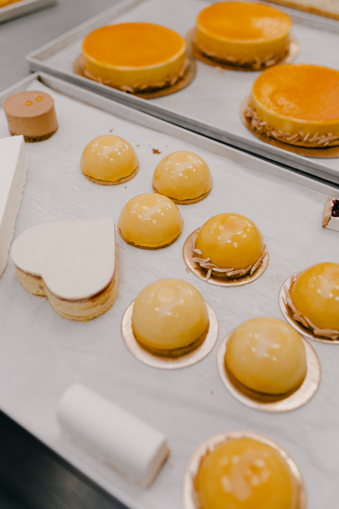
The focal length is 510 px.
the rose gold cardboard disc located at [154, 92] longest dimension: 16.7 cm.
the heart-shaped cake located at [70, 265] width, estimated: 11.1 cm.
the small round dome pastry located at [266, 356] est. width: 6.6 cm.
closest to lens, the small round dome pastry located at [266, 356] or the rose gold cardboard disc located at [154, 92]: The small round dome pastry.
